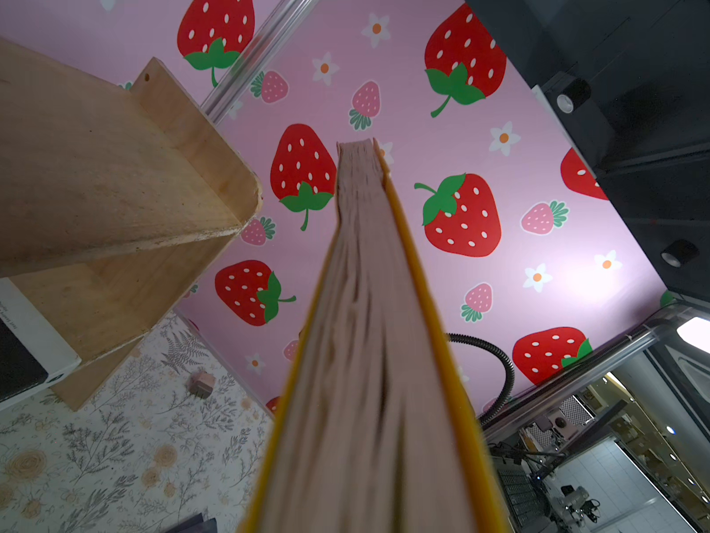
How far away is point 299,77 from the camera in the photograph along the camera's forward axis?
27.52 inches

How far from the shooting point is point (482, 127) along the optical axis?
64.0cm

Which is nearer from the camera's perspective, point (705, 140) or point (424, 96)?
point (424, 96)

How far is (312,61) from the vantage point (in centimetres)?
68.8

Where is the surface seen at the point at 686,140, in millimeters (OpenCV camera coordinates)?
(2465, -877, 2153)

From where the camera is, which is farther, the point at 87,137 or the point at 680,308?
the point at 680,308

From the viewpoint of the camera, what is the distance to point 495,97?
2.056 feet

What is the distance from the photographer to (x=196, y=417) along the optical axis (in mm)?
648

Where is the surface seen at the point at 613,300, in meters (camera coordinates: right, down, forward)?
(0.597, 0.074, 0.657)

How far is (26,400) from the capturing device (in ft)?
1.532

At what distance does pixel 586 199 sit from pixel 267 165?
2.384 ft

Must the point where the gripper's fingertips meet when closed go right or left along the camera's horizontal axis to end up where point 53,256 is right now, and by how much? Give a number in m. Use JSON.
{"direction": "left", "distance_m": 0.180}

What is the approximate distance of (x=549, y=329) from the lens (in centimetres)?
69.3

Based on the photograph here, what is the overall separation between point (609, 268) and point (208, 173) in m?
0.807

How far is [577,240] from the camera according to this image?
644mm

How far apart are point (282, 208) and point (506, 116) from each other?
21.35 inches

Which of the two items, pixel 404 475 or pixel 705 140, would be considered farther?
pixel 705 140

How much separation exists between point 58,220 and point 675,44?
12.124 feet

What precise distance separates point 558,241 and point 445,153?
1.026 ft

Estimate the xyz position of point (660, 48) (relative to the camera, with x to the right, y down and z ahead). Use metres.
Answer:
(2.431, -1.611, 2.341)

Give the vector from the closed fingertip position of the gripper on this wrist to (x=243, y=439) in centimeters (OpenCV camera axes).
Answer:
(-26.3, 32.5, 60.5)

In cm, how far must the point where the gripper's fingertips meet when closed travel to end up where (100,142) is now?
33.6

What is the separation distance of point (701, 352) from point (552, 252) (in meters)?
0.316

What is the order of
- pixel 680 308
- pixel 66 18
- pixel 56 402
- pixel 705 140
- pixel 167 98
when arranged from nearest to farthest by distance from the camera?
1. pixel 167 98
2. pixel 66 18
3. pixel 56 402
4. pixel 680 308
5. pixel 705 140

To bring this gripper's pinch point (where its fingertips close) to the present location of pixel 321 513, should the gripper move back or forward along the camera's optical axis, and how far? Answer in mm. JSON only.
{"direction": "back", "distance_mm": 40}

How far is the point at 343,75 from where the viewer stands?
2.230 feet

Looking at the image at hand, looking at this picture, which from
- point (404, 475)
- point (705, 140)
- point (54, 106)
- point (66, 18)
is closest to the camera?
point (404, 475)
